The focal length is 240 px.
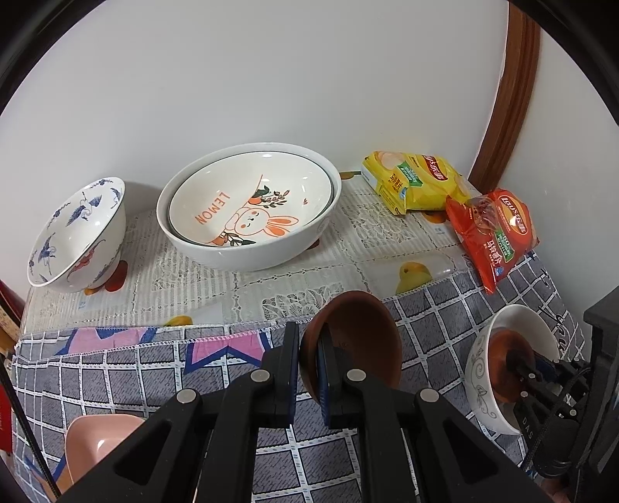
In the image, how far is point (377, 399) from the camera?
2.58 inches

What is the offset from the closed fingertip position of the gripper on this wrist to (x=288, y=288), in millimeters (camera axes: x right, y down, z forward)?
(-16, -17, 93)

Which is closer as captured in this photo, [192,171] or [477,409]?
[477,409]

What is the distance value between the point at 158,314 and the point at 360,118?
377 millimetres

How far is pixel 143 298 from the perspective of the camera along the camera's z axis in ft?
0.710

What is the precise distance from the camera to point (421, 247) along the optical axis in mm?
272

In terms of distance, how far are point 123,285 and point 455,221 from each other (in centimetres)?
41.2

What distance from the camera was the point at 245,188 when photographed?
29.9 centimetres

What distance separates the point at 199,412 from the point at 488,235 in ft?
1.003

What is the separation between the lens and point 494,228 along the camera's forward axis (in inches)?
8.63

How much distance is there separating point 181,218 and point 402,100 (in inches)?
14.55

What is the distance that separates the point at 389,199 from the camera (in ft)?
0.961

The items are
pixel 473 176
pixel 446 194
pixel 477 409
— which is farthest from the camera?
pixel 473 176

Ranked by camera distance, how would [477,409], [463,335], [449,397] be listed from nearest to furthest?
[477,409] < [449,397] < [463,335]

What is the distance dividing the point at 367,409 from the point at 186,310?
0.660 feet

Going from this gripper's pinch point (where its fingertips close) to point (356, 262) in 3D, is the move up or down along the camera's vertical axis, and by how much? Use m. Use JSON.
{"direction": "up", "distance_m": 0.042}

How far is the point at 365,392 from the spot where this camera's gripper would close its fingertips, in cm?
6.5

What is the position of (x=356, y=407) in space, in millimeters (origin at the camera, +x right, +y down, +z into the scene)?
(16, 45, 68)

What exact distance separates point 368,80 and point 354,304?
12.86 inches

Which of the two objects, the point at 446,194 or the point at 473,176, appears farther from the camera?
the point at 473,176

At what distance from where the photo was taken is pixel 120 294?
0.217m

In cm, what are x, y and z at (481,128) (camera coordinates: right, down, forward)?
(39.0, -31.4, 35.0)

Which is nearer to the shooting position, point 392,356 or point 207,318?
point 392,356

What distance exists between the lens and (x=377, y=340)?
0.139m

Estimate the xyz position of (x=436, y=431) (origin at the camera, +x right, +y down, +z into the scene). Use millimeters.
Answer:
(37, 46, 49)

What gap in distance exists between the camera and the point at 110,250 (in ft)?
0.643

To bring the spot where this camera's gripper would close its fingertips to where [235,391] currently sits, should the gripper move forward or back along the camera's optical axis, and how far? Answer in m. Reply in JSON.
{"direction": "back", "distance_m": 0.062}
